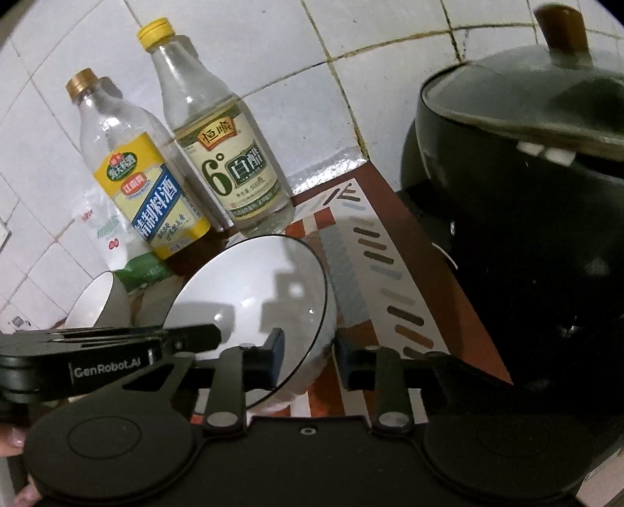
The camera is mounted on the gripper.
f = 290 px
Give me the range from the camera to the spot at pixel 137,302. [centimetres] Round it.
I'd estimate 33 cm.

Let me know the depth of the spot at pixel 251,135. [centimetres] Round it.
That's 24 cm.

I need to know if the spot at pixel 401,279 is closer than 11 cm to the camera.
no

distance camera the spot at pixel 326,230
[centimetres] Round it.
About 27 cm.

